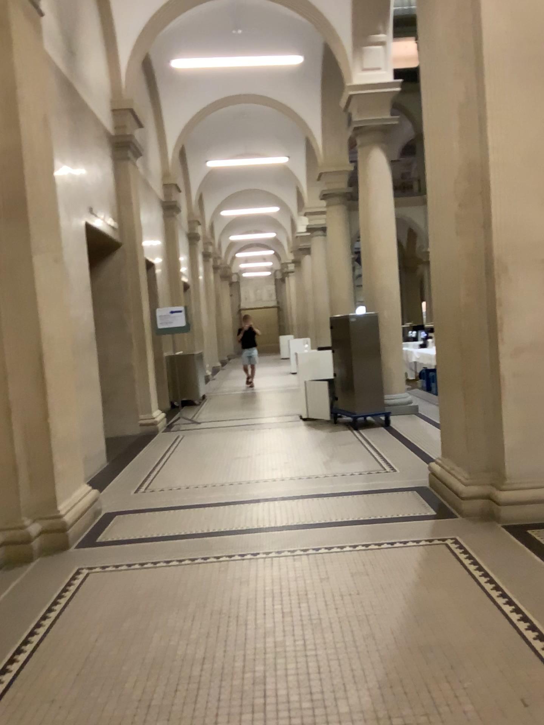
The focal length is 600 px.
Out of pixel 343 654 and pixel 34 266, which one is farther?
pixel 34 266

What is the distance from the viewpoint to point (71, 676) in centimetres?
252

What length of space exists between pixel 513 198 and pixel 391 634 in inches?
109

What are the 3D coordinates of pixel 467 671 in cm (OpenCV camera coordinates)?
(76, 122, 235)

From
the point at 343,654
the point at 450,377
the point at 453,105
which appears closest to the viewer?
the point at 343,654

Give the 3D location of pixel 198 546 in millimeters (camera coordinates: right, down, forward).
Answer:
(-489, 1218, 3916)

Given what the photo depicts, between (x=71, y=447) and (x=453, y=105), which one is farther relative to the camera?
(x=71, y=447)

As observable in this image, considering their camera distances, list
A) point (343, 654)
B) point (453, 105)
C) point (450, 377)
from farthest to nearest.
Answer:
point (450, 377)
point (453, 105)
point (343, 654)

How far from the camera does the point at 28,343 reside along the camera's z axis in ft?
13.5

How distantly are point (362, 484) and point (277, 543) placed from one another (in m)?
1.29

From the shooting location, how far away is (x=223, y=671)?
2.48 meters

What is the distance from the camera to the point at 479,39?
397 centimetres

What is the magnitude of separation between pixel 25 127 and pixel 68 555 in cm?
295

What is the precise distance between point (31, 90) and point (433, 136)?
2905 millimetres

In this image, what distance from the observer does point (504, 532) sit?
12.3 feet

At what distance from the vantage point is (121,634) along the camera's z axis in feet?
9.34

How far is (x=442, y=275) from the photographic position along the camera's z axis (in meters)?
4.32

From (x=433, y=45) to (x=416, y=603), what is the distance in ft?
11.8

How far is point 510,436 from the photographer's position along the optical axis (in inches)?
155

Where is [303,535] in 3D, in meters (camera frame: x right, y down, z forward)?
(0.20, 1.16, 3.97)

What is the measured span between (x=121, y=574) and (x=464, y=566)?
198 cm

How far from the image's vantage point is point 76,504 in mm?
4484
